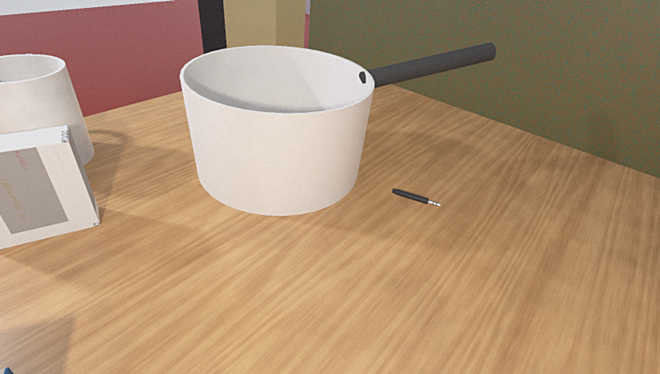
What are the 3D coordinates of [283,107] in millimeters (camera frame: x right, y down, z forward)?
(-65, -111, 513)

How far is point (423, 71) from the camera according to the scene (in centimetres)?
43.2

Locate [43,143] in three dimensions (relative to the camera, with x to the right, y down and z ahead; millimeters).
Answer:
(-224, -34, 288)

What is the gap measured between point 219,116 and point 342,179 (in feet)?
0.459

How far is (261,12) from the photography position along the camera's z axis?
1.726m

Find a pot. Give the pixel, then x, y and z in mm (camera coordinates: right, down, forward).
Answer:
[289,144], at (-37, -38, 330)

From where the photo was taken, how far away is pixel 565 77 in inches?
20.99

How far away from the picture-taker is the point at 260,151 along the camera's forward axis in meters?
0.333

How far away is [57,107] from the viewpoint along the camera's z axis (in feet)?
1.225

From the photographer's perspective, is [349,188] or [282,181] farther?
[349,188]

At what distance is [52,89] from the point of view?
0.364 meters

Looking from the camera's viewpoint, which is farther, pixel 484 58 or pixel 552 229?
pixel 484 58

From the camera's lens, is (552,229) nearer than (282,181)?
No

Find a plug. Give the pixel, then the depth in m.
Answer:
(414,197), 0.417 m

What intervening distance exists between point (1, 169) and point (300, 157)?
0.232 metres

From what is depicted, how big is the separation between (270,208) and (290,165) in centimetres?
5.6

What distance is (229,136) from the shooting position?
1.083 feet

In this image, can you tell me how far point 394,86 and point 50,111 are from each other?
1.793 feet

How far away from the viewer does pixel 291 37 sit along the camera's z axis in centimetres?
180.8
